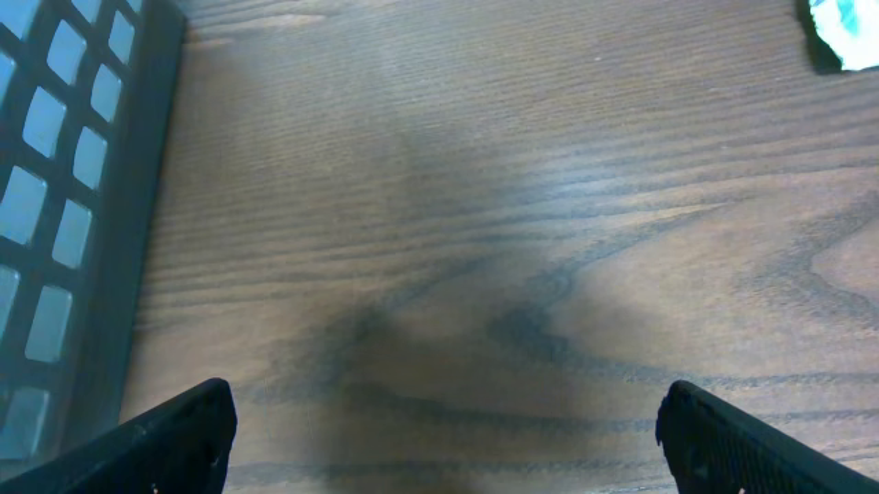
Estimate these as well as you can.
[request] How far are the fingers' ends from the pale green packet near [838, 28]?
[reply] 27.4 cm
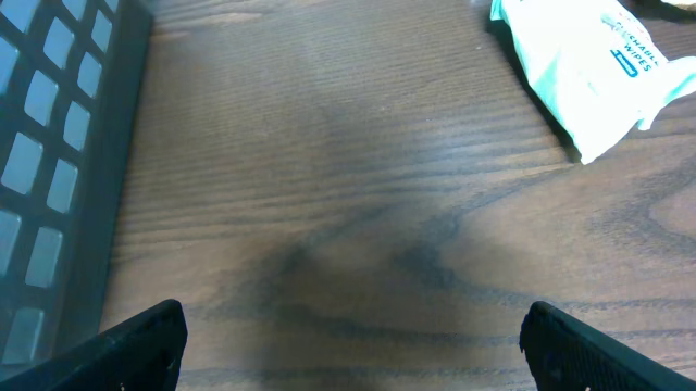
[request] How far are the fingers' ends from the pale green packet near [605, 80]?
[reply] 18.7 cm
